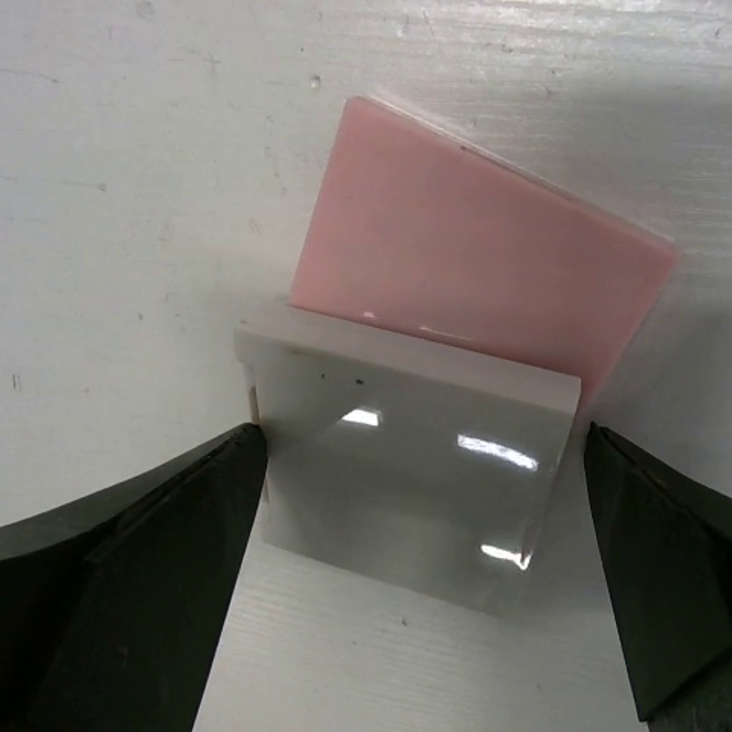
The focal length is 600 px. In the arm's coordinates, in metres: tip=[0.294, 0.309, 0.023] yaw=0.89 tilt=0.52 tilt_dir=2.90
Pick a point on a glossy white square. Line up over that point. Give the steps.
Glossy white square: pixel (417, 449)
Spot straight below the gripper: (425, 441)
Error right in the image ≈ -0.001 m
Error up in the image ≈ 0.000 m
Image right, in the arm's axes = (cos(yaw), sin(yaw)) = (cos(0.89), sin(0.89)) = (0.629, 0.777)
Image up, in the arm's axes = (-sin(yaw), cos(yaw)) = (-0.777, 0.629)
Move = error right × image right + error up × image up = -0.001 × (0.629, 0.777) + 0.000 × (-0.777, 0.629) = (-0.001, -0.001) m
Goal = tip + move = (0.294, 0.309) + (-0.001, -0.001) = (0.293, 0.308) m
Distance to move = √((-0.001)² + (-0.001)²) = 0.001 m
Lined up before moving (within 0.02 m)? 0.001 < 0.02, so yes
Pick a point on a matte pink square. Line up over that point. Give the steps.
Matte pink square: pixel (435, 243)
Spot straight below the gripper: (425, 441)
Error right in the image ≈ 0.002 m
Error up in the image ≈ 0.049 m
Image right, in the arm's axes = (cos(yaw), sin(yaw)) = (cos(0.89), sin(0.89)) = (0.629, 0.777)
Image up, in the arm's axes = (-sin(yaw), cos(yaw)) = (-0.777, 0.629)
Move = error right × image right + error up × image up = 0.002 × (0.629, 0.777) + 0.049 × (-0.777, 0.629) = (-0.037, 0.032) m
Goal = tip + move = (0.294, 0.309) + (-0.037, 0.032) = (0.257, 0.341) m
Distance to move = √((-0.037)² + 0.032²) = 0.049 m
Lined up before moving (within 0.02 m)? 0.049 ≥ 0.02, so no
